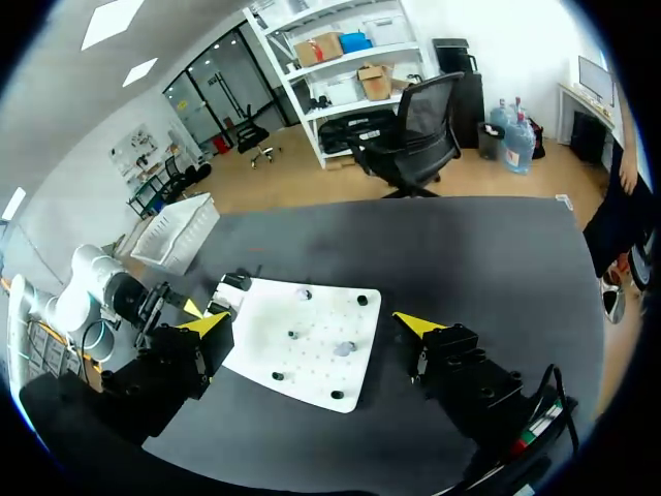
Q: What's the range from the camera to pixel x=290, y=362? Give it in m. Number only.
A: 0.25
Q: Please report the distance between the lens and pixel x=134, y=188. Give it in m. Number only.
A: 2.84
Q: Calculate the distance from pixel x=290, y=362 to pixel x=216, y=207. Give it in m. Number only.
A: 2.67
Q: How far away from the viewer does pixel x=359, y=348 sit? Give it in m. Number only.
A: 0.23
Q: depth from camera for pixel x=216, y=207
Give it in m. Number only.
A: 2.53
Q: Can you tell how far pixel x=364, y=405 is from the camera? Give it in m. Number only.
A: 0.19
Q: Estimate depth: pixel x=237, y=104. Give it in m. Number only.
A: 3.46
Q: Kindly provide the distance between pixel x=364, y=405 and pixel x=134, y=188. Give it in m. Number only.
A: 4.44
